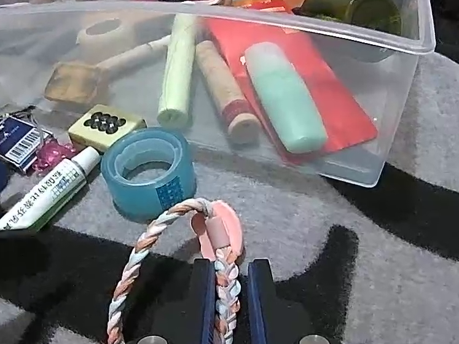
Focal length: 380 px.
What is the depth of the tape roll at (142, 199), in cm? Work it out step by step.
Actual span ≈ 3.7 cm
Opposite edges: (110, 192), (190, 151)
Apparent span = sqrt((190 - 110)^2 + (192 - 151)^2) = 90 px
Depth = focal length * actual span / apparent span = 380 * 3.7 / 90 = 15.6 cm
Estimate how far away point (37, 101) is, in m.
0.216
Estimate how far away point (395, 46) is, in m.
0.103
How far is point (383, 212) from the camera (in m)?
0.149
